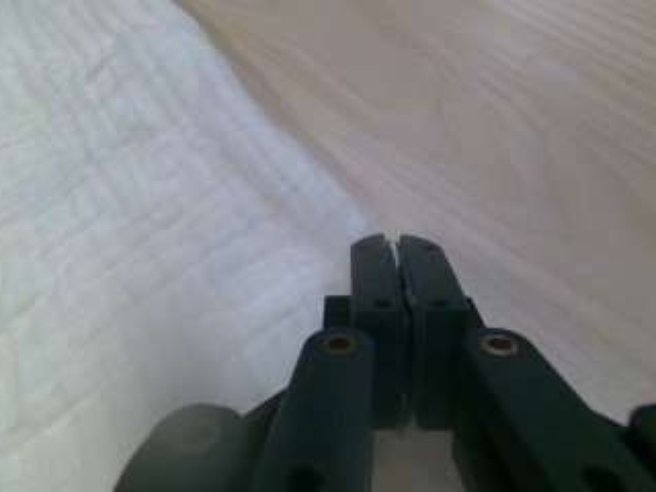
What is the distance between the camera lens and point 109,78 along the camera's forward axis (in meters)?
0.181

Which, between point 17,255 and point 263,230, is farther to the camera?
point 17,255

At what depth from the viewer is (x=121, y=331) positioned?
0.371 feet

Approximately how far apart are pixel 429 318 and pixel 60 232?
0.425ft

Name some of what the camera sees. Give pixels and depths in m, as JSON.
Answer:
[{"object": "cloth", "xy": [105, 216], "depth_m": 0.145}]

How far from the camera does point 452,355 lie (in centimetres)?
7.3

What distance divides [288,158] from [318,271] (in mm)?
45

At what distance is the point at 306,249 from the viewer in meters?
0.108

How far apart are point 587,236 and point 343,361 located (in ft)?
0.261

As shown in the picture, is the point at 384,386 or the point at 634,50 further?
the point at 634,50

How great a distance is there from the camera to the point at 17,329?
0.131 m

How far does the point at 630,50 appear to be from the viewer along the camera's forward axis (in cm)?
13.3

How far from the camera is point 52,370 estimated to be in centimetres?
11.6

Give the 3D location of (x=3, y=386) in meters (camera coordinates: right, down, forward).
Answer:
(-0.084, 0.036, 0.120)

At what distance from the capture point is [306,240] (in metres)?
0.109

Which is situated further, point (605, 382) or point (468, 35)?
point (468, 35)

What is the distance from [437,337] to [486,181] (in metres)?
0.065

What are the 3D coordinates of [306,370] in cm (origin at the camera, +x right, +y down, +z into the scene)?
(-0.3, 1.8, 6.4)
